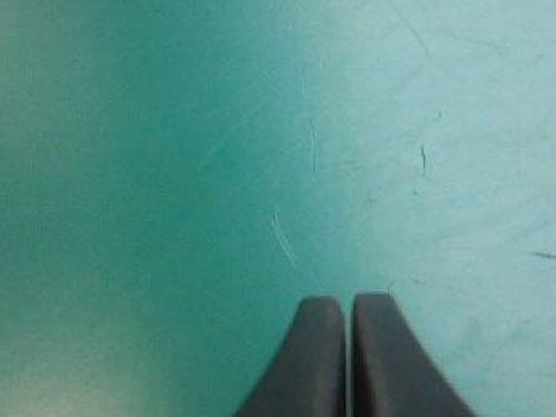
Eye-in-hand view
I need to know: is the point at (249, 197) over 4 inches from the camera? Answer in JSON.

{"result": true}

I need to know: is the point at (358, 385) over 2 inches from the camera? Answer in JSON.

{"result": true}

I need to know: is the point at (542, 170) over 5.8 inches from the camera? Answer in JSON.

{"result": true}

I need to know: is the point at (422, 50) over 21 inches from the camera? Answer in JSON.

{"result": false}

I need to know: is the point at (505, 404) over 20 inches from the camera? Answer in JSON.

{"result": false}

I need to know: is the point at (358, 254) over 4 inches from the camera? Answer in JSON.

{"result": true}

